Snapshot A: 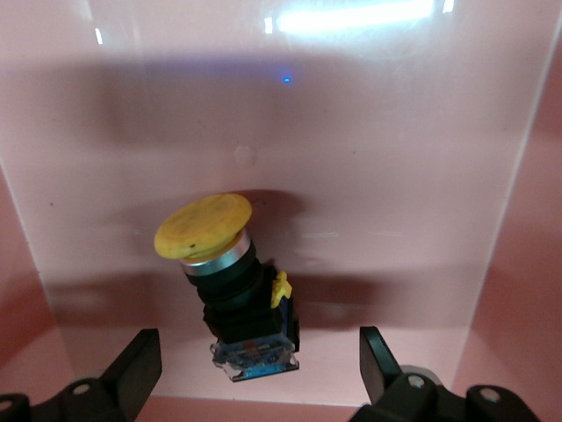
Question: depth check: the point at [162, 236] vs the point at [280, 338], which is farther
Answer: point at [280, 338]

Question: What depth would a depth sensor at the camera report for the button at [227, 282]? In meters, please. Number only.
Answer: 0.125

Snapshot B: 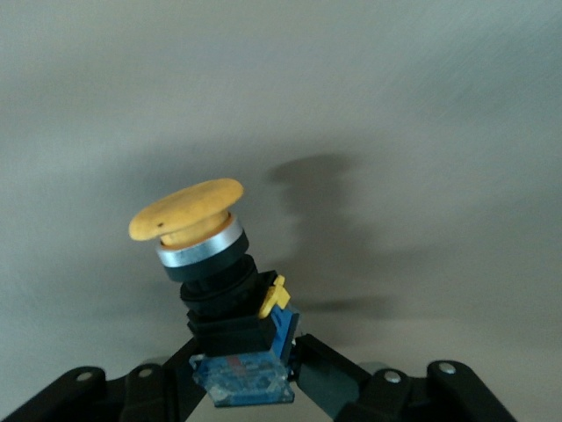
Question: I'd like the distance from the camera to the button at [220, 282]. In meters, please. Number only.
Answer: 0.107

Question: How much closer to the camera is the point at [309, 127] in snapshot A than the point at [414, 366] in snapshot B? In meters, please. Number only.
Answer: 0.048

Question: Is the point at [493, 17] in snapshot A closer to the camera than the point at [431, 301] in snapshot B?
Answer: Yes.

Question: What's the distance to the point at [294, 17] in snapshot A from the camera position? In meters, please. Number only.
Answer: 0.115

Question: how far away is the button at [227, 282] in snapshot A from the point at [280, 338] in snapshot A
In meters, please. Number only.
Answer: 0.035

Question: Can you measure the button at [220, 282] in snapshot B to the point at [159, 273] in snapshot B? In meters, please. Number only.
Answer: 0.089

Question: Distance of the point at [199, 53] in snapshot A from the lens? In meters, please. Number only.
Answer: 0.122

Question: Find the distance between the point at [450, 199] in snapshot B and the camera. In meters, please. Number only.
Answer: 0.151

